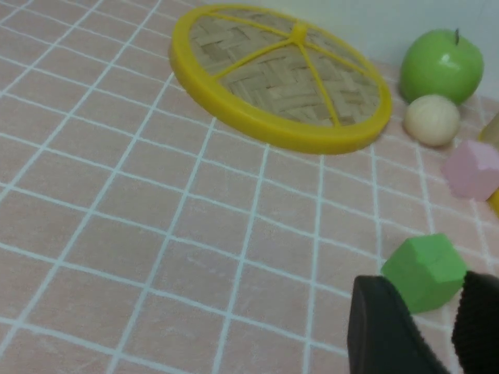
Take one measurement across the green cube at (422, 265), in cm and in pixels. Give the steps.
True size ~ 4.6 cm
Edges: (404, 241), (448, 301)
Size in the image = sqrt((448 - 404)**2 + (301 - 241)**2) = 74 px
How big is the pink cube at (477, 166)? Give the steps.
True size ~ 5.2 cm
Edges: (453, 193), (494, 148)
Size in the image = sqrt((494 - 453)**2 + (193 - 148)**2) = 61 px
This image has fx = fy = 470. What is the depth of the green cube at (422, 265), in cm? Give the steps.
Depth = focal length * true size / size in the image = 470 * 4.6 / 74 = 29.2 cm
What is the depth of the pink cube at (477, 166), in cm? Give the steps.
Depth = focal length * true size / size in the image = 470 * 5.2 / 61 = 40.1 cm
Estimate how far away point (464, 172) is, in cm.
39.8
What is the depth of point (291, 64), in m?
0.396
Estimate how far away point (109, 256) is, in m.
0.246
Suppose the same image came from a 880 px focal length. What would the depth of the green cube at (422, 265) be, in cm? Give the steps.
Depth = focal length * true size / size in the image = 880 * 4.6 / 74 = 54.7 cm
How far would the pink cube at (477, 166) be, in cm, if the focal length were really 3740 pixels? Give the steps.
Depth = focal length * true size / size in the image = 3740 * 5.2 / 61 = 318.8 cm
